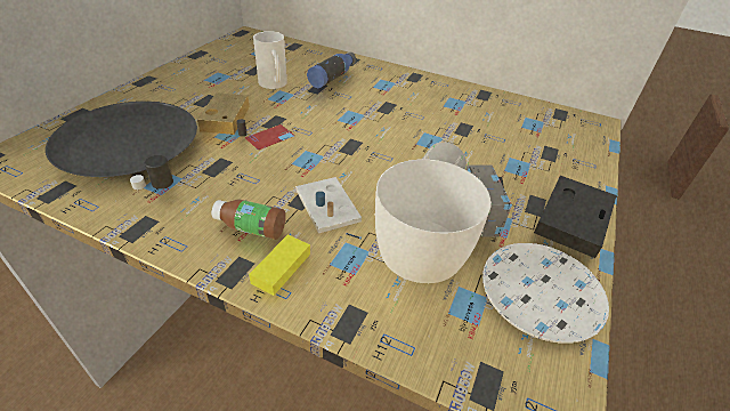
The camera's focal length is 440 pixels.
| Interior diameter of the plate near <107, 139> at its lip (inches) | 10 |
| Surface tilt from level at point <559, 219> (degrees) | 0 |
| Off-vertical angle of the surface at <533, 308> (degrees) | 90 |
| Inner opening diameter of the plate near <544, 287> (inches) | 7 |
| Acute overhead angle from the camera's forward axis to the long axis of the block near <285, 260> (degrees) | 26 |
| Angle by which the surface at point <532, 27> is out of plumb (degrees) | 0 |
